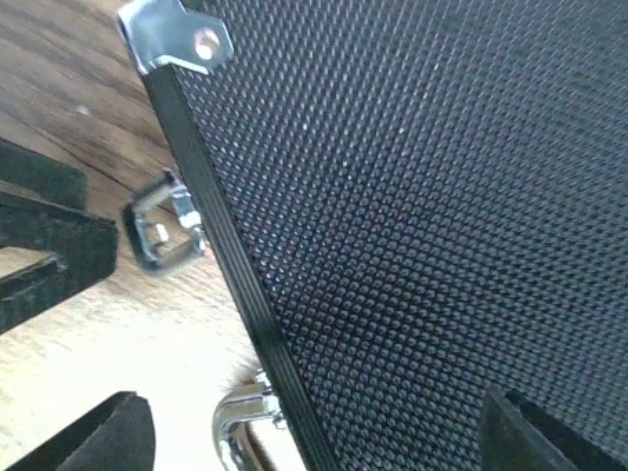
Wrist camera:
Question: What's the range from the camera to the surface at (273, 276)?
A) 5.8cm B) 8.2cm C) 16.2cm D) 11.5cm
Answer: D

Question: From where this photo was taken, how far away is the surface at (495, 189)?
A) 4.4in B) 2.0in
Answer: A

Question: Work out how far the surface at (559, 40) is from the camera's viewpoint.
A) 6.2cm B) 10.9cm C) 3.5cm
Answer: B

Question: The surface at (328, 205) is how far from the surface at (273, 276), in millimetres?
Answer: 19mm.

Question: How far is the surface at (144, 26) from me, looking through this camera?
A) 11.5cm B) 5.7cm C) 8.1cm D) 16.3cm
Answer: A

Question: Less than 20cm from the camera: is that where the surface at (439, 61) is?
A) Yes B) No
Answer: A

